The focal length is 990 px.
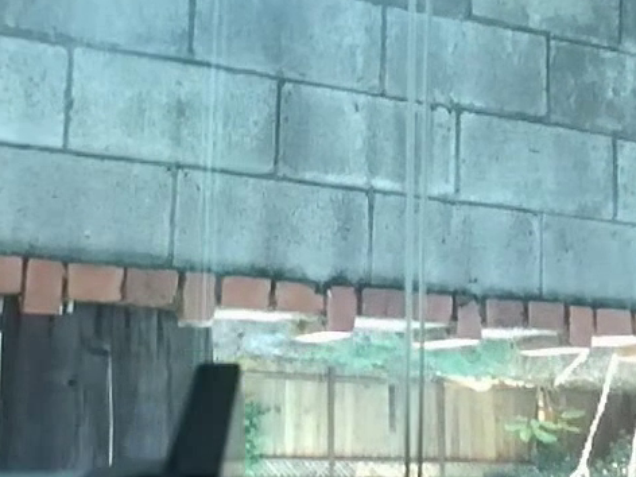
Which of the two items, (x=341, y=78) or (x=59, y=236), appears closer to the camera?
(x=59, y=236)

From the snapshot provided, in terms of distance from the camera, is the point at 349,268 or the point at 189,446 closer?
the point at 189,446

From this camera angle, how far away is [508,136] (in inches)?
82.92

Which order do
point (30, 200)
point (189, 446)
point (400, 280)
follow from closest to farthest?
1. point (189, 446)
2. point (30, 200)
3. point (400, 280)

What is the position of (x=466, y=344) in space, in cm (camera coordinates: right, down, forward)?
(30.5, 21.8, 202.0)

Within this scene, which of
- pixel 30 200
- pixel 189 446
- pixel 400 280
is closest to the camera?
pixel 189 446

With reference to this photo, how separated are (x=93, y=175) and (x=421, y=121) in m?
0.677

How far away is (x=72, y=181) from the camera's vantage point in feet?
5.735

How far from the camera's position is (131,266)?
1.759 meters

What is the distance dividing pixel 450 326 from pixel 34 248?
2.689ft

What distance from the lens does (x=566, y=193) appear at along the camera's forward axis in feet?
7.015

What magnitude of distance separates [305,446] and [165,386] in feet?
1.070

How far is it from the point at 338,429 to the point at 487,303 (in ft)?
1.311

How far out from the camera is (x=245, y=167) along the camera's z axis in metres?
1.874

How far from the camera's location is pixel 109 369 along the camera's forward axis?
171.0 cm

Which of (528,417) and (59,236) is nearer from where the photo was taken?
(59,236)

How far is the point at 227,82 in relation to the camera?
189.0 centimetres

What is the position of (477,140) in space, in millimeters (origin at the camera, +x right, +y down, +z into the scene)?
(332, -202, 2076)

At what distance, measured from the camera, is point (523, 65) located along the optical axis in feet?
7.055

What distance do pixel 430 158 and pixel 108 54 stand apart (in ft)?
2.188

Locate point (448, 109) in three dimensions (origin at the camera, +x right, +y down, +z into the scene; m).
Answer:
(0.268, -0.265, 2.063)

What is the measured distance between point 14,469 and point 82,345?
0.772ft

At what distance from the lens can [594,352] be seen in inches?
84.90
